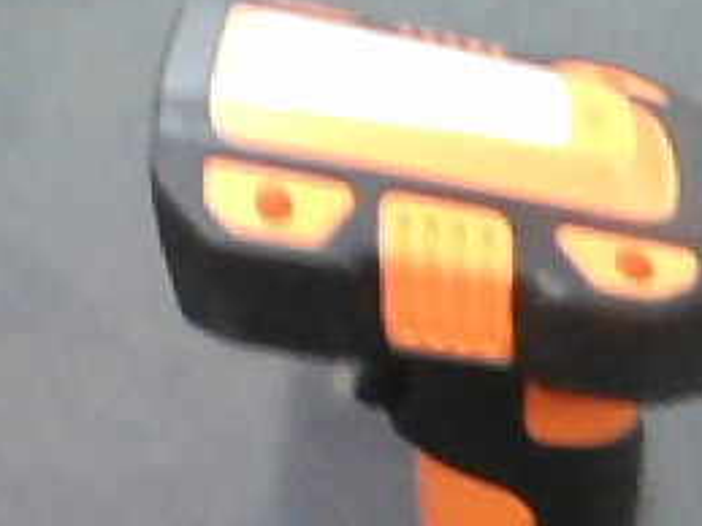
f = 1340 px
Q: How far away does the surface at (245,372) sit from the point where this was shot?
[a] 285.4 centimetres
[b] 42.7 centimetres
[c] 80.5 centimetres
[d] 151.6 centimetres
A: [b]
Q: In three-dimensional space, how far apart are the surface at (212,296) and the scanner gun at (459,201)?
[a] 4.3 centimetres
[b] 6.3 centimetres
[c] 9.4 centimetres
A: [a]
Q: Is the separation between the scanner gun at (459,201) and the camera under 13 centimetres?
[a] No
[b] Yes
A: [a]
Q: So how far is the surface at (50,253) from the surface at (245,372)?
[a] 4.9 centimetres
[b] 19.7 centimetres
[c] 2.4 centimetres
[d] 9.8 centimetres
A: [d]
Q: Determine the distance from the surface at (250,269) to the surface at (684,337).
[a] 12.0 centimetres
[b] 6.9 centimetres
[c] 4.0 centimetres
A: [b]
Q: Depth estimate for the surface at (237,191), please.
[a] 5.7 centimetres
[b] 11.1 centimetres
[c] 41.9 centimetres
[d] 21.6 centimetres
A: [d]
